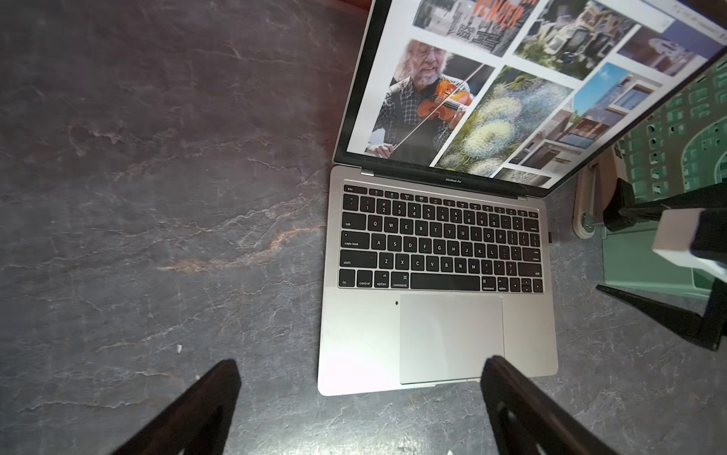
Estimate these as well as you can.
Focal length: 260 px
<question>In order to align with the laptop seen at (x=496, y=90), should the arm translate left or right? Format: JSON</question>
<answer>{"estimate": "right"}</answer>
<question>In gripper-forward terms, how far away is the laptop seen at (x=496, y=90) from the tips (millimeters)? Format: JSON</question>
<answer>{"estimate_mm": 187}</answer>
